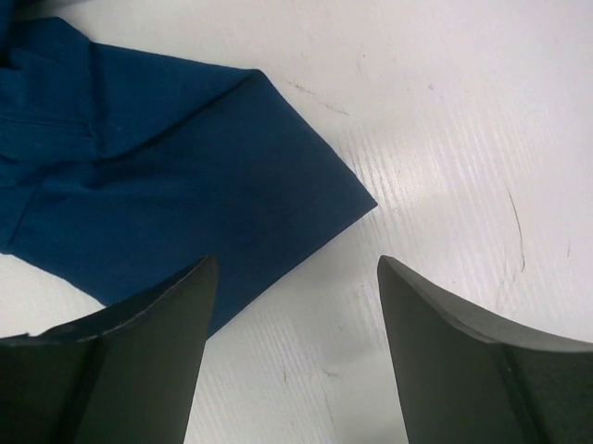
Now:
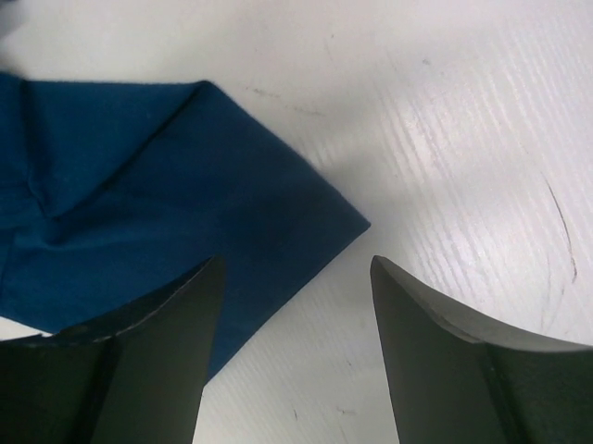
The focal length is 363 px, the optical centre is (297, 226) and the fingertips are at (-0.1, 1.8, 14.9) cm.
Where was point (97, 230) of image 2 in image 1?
[132, 182]
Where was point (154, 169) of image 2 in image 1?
[197, 135]
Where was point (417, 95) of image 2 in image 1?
[421, 111]
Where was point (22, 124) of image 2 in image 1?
[91, 75]
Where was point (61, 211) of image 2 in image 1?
[113, 154]
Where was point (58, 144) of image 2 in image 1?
[117, 99]
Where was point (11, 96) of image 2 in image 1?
[83, 50]
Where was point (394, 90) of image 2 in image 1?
[404, 104]
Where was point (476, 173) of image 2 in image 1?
[458, 176]
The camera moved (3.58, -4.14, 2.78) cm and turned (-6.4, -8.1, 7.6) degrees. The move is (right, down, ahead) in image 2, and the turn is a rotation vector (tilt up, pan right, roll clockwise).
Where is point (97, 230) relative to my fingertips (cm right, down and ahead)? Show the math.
Match in image 1: (132, 182)
Lens distortion: small
With the camera's turn undone = (132, 182) rotated by (6.4, 8.1, -7.6) degrees = (182, 162)
Shift in x = 182 − 97 = 85 px
Pixels from centre = 182 − 297 = -115 px
Depth = (focal length × move right − pixels from centre × move ahead) ÷ shift = (363 × 3.58 − (-115) × 2.78) ÷ 85 = (1299.54 − (-319.7)) ÷ 85 = 1619.24 ÷ 85 = 19.0 cm
Right of the camera = (x − centre x) × depth ÷ focal length = (97 − 297) × 19.0 ÷ 363 = -10.5 cm
Down from the camera = (y − centre y) × depth ÷ focal length = (230 − 226) × 19.0 ÷ 363 = 0.2 cm
Offset = (right, down, depth) − fingertips = (-10.5, 0.2, 19.0) − (-0.1, 1.8, 14.9) = (-10.4, -1.6, 4.1) cm
Between the fingers? no
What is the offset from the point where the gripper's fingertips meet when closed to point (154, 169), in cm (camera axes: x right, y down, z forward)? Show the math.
Match in image 1: (197, 135)
Lens distortion: small
With the camera's turn undone = (197, 135) rotated by (6.4, 8.1, -7.6) degrees = (234, 105)
Shift in x = 234 − 154 = 80 px
Pixels from centre = 234 − 297 = -63 px
Depth = (focal length × move right − pixels from centre × move ahead) ÷ shift = (363 × 3.58 − (-63) × 2.78) ÷ 80 = (1299.54 − (-175.14)) ÷ 80 = 1474.68 ÷ 80 = 18.4 cm
Right of the camera = (x − centre x) × depth ÷ focal length = (154 − 297) × 18.4 ÷ 363 = -7.2 cm
Down from the camera = (y − centre y) × depth ÷ focal length = (169 − 226) × 18.4 ÷ 363 = -2.9 cm
Offset = (right, down, depth) − fingertips = (-7.2, -2.9, 18.4) − (-0.1, 1.8, 14.9) = (-7.1, -4.7, 3.5) cm
Between the fingers? no
